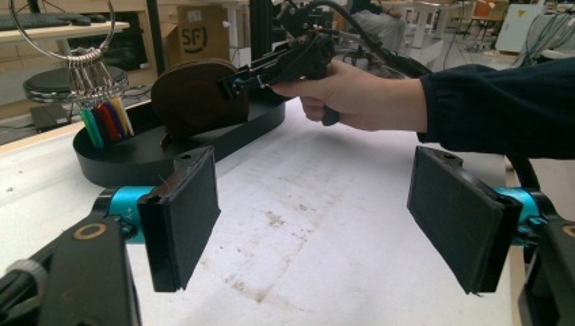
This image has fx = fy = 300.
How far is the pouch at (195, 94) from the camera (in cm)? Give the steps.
Real size ≈ 8.2 cm
Opposite edges: (186, 63), (207, 131)
Size in pixels = √((207 - 186)² + (131 - 63)²) = 71 px
Distance from the camera = focal length × real size / size in pixels = 300 × 8.2 / 71 = 34.6 cm
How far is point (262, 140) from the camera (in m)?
0.385
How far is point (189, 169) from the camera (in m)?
0.088
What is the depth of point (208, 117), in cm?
35.5
